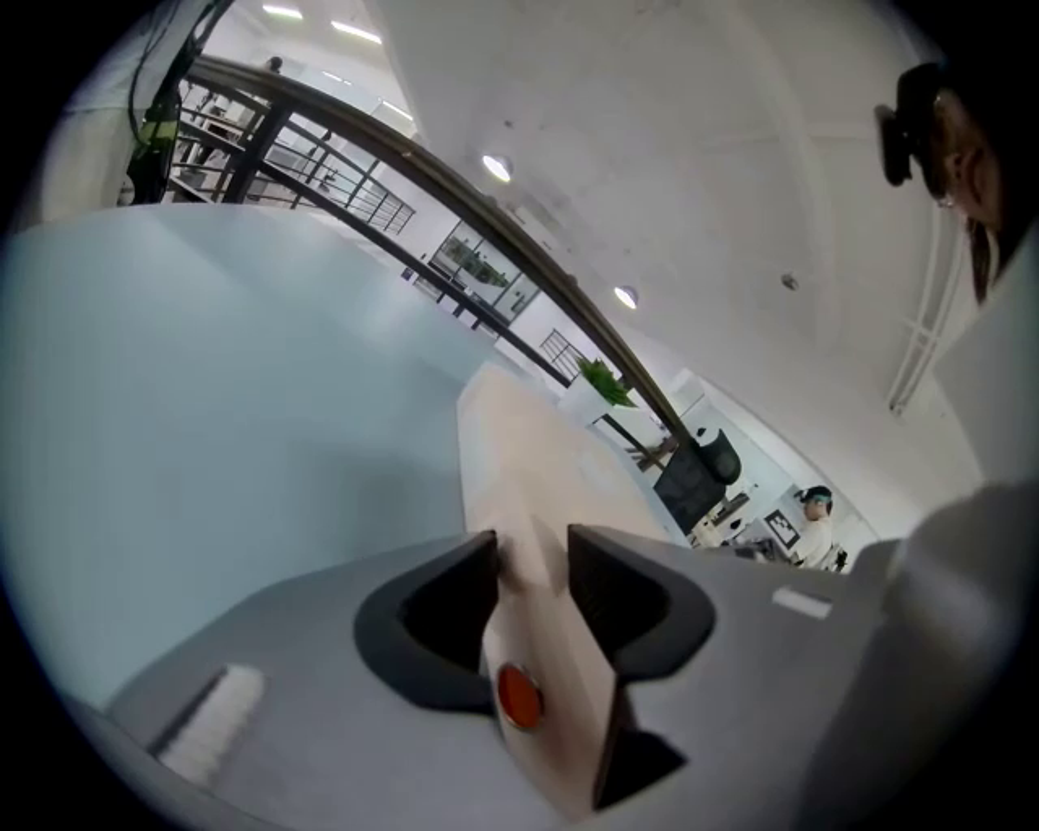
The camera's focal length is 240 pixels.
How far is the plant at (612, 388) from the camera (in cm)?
50.9
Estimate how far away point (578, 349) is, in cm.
615.1
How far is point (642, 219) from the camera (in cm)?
303.3
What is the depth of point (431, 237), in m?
4.97
